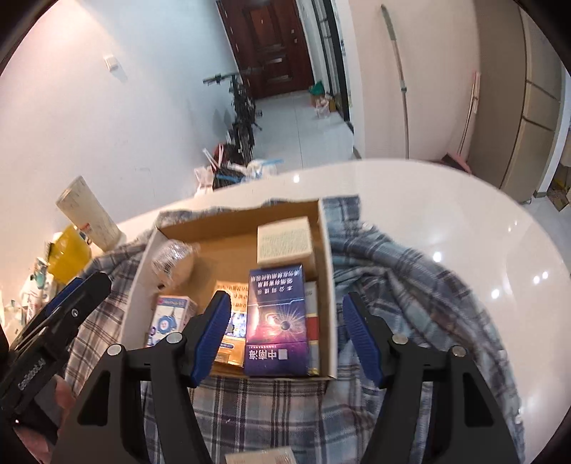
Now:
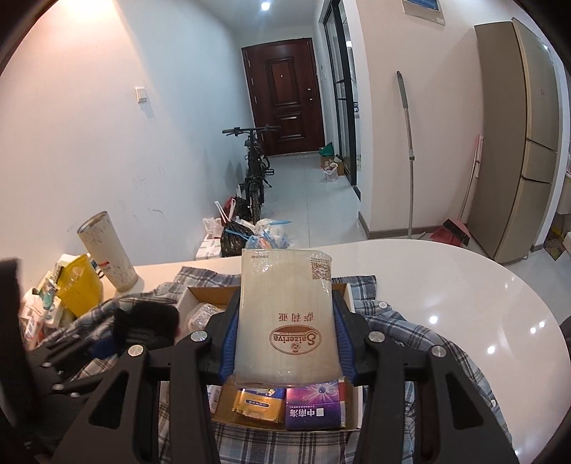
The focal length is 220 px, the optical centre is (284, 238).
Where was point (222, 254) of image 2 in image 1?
hidden
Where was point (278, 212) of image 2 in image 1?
[270, 153]
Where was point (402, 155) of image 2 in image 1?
[393, 86]
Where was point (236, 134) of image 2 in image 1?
[218, 81]
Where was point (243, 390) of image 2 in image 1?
hidden
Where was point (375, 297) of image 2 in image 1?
[359, 218]
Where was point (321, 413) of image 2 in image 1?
[284, 356]
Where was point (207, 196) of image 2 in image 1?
[196, 147]
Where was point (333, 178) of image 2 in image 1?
[325, 115]
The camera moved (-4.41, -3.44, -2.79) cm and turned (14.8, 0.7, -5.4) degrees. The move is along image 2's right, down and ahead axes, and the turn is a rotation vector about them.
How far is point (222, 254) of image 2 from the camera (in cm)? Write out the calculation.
In image 1: hidden, so can't triangulate
Depth by eye ≈ 141.7 cm
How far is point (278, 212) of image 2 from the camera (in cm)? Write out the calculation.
In image 1: (270, 153)
Lens distortion: small
Corrected for the turn = (270, 153) rotated by (-14.8, -0.7, 5.4) degrees = (273, 213)
Parallax in x = 273 − 278 = -5 px, too small to triangulate
Depth by eye ≈ 212.7 cm
